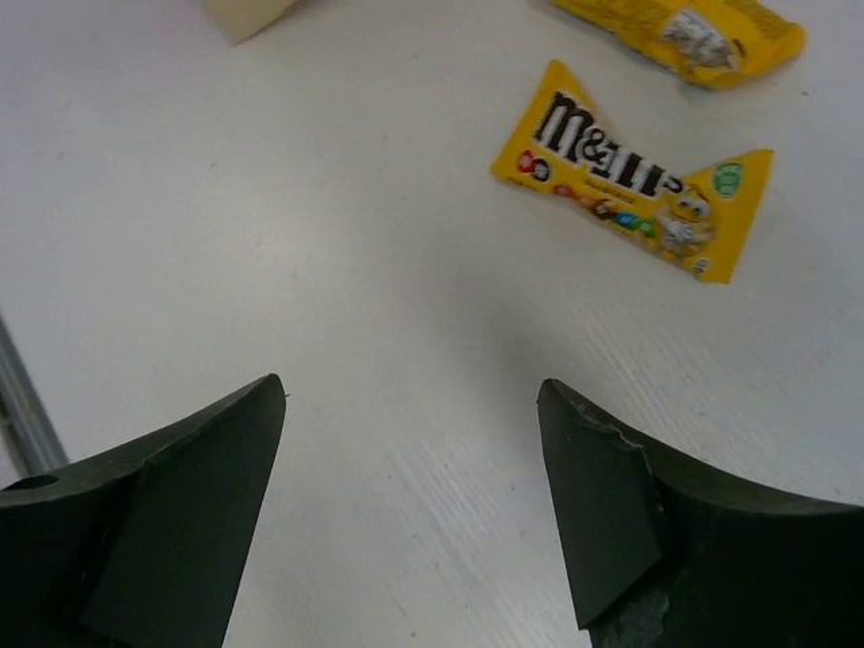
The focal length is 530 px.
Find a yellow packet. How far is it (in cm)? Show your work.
Pixel: (694, 219)
Edge pixels: (518, 123), (751, 221)
Apparent size = √((751 − 518)² + (221 − 123)²) = 253 px
True size ≈ 12.4 cm
Depth = focal length × true size ÷ apparent size = 530 × 12.4 ÷ 253 = 26.0 cm
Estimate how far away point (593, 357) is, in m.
0.276
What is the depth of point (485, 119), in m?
0.303
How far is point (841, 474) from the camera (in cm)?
24.2
